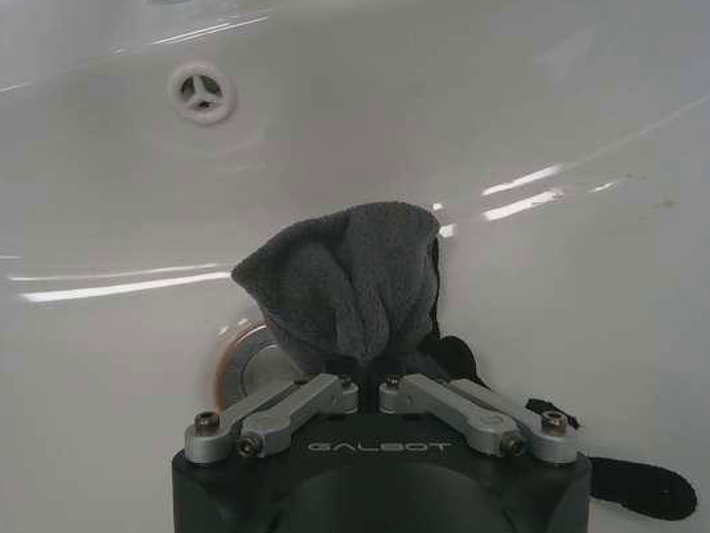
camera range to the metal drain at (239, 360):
0.255m
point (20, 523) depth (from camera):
0.236m
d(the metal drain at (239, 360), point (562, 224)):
0.162m
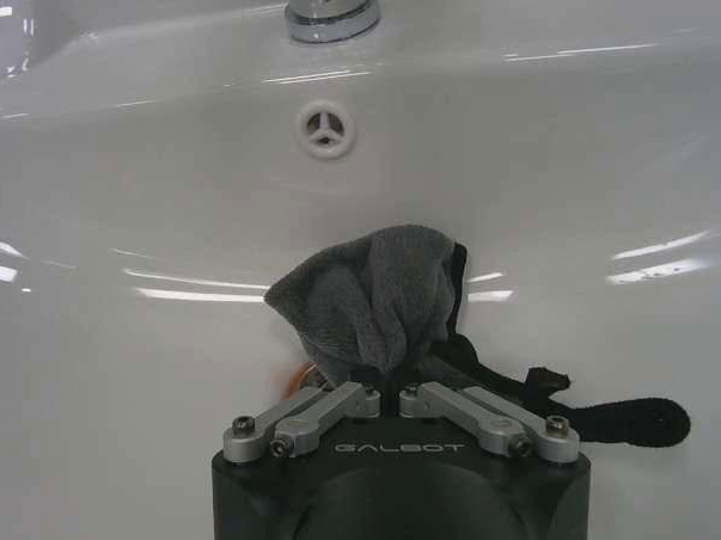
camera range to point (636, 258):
0.202m
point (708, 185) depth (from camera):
0.187m
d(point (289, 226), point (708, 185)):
0.189m
